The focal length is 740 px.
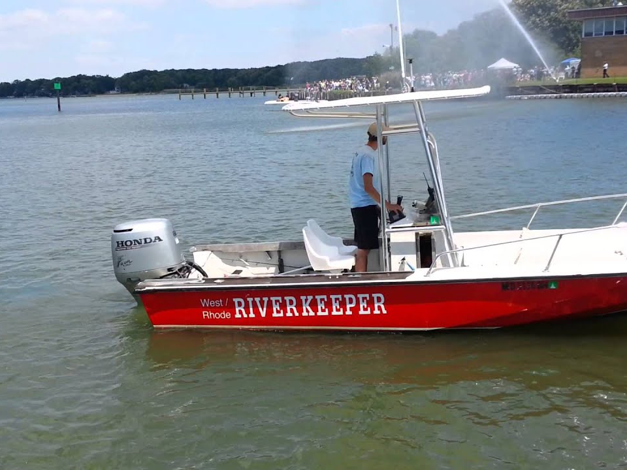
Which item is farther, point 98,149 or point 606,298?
point 98,149

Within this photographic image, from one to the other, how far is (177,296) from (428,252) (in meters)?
3.14

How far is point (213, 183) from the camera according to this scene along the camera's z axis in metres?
22.8

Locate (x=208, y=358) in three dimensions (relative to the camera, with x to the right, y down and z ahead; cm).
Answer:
(-124, 147, 871)

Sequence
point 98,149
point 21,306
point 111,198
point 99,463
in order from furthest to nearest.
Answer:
point 98,149
point 111,198
point 21,306
point 99,463

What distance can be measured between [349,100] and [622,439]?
4367mm

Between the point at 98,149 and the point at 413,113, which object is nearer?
the point at 413,113

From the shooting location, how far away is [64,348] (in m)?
9.25

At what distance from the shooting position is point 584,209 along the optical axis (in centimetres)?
1525

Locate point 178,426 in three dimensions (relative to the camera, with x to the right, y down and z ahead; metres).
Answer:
(-1.32, 1.88, 7.18)

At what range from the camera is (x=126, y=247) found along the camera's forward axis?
30.3 feet

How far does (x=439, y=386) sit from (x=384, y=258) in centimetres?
176

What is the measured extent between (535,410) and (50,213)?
47.9 feet

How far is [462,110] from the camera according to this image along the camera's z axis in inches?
2047

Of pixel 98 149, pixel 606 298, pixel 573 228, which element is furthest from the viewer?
pixel 98 149

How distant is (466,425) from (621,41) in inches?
2320

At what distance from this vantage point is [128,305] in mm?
10751

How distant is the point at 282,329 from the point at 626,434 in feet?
13.2

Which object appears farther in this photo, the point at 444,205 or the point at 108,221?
the point at 108,221

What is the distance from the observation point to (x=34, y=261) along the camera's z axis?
531 inches

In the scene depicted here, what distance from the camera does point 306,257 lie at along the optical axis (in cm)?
1031

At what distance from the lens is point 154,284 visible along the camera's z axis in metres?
9.04

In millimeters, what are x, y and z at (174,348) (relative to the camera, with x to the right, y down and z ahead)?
(-1711, 1397, 9023)
